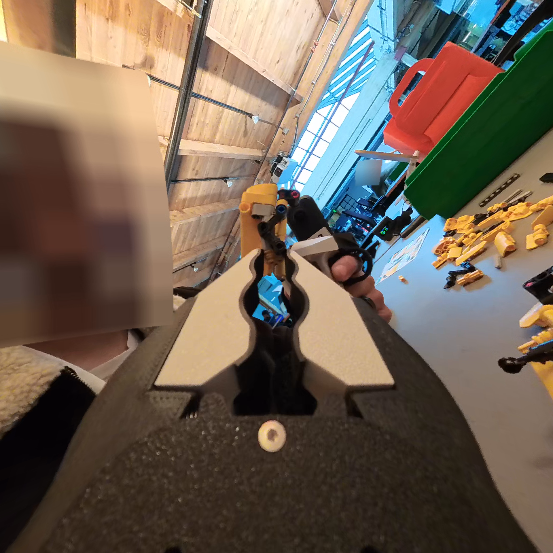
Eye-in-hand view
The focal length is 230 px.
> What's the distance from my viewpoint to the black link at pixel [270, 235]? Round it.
0.15 metres
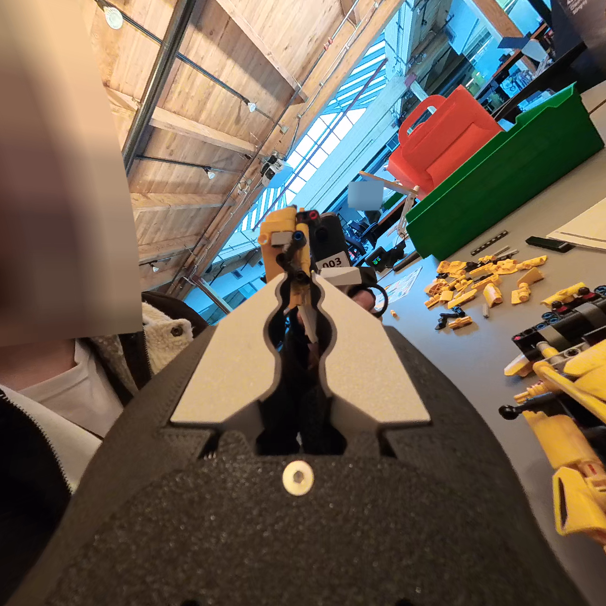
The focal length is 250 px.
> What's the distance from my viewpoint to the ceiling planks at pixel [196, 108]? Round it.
3.32 metres
